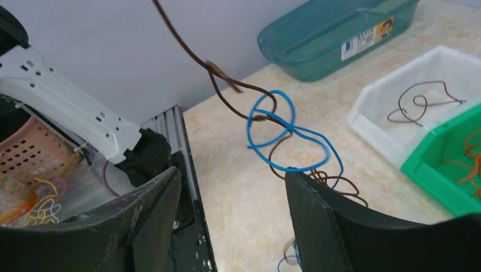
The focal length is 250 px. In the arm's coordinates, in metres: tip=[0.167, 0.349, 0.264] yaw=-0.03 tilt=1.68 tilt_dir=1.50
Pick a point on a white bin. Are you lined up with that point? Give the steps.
White bin: at (444, 64)
Going straight down, the gripper lands: below the image
Gap right in the image ≈ 0.283 m
Gap up in the image ≈ 0.260 m
Image right, in the arm's axes = (cos(yaw), sin(yaw)) = (cos(-0.03), sin(-0.03)) = (1.000, -0.030)
Image up, in the arm's axes = (-sin(yaw), cos(yaw)) = (0.030, 1.000)
Move = gap right × image right + gap up × image up = 0.283 × (1.000, -0.030) + 0.260 × (0.030, 1.000) = (0.291, 0.252) m
Target = tip + move = (0.167, 0.349) + (0.291, 0.252) = (0.458, 0.601) m
Distance to move = √(0.291² + 0.252²) = 0.385 m
Lined up (within 0.02 m)? 0.385 ≥ 0.02, so no
